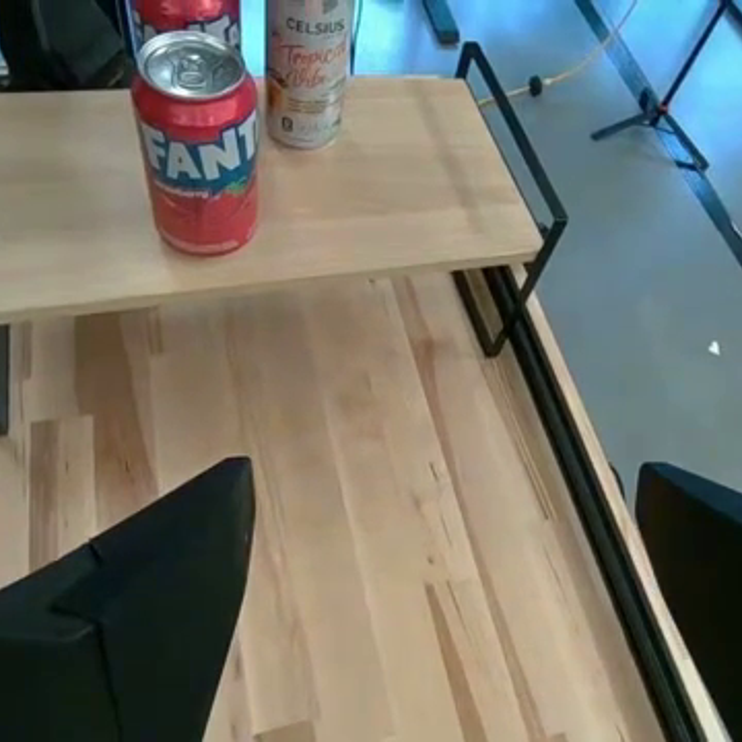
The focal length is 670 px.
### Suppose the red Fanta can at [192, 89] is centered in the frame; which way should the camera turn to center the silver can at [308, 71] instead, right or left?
right

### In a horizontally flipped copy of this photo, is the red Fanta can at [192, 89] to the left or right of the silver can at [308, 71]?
right

